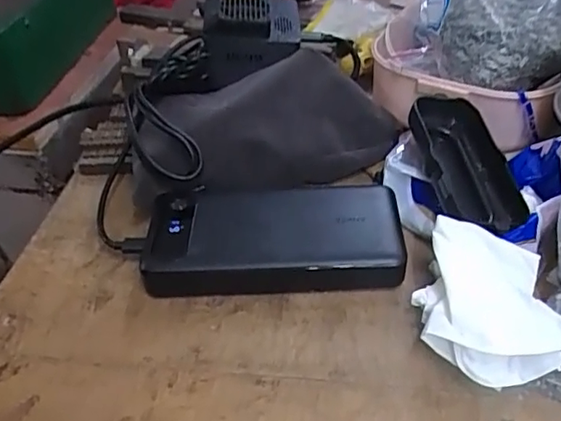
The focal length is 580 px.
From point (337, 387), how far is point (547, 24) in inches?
11.84

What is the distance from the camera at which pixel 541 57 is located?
0.40 metres

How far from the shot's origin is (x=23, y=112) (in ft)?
1.84

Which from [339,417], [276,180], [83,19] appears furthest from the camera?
[83,19]

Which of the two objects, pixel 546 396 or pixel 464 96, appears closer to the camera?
pixel 546 396

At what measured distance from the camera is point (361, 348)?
0.32 meters

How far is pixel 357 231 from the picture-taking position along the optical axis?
348 mm

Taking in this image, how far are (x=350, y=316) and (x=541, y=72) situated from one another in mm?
231

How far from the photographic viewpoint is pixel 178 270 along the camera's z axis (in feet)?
1.10

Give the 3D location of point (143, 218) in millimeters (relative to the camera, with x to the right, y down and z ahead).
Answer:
(-92, 6, 396)

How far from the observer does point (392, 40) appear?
0.48 m

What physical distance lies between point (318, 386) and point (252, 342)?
0.04m

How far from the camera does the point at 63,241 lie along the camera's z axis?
388 millimetres

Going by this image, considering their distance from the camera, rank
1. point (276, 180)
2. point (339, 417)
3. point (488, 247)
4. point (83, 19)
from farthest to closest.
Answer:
point (83, 19) > point (276, 180) > point (488, 247) > point (339, 417)

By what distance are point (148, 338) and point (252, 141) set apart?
0.14m

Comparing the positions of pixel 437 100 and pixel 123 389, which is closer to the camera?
pixel 123 389

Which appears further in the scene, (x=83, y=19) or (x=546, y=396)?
(x=83, y=19)

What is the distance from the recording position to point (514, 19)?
16.18 inches

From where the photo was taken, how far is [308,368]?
30.7 cm

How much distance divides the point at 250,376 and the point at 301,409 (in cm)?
3.3

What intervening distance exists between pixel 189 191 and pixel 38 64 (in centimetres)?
24.6

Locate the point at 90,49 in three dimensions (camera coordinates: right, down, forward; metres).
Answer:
(-0.212, -0.180, 0.659)

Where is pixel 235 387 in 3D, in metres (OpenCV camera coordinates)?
(-0.023, 0.092, 0.302)
